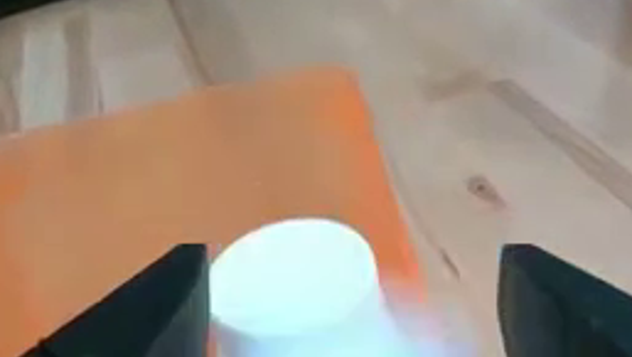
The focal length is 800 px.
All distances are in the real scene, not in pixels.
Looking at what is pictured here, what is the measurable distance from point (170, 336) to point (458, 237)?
20.6 centimetres

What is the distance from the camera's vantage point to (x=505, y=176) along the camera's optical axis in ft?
0.990

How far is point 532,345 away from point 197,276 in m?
0.040

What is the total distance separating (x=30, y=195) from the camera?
14.06 inches

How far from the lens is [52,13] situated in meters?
0.554

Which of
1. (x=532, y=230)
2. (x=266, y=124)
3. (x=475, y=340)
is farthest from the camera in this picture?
(x=266, y=124)

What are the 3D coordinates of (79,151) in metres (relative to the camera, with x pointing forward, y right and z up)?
(0.383, -0.114, 0.013)

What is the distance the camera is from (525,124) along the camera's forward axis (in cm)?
32.8

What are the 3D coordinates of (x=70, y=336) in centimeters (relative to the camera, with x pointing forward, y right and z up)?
(7.8, -2.4, -1.5)

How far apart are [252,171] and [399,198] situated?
2.76 inches

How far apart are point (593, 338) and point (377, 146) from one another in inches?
10.10

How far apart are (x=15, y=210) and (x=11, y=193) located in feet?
0.055

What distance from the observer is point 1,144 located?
404 mm

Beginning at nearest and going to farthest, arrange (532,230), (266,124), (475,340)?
(475,340) < (532,230) < (266,124)

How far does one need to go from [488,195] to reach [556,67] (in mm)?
97

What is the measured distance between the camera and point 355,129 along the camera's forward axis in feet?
1.148

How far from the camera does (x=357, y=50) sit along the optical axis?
1.358ft

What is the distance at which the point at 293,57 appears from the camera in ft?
1.381

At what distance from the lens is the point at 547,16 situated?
1.323 feet

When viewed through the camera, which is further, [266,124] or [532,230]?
[266,124]

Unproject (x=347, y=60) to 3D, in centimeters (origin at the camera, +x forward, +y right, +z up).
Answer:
(40.6, 1.6, 6.0)
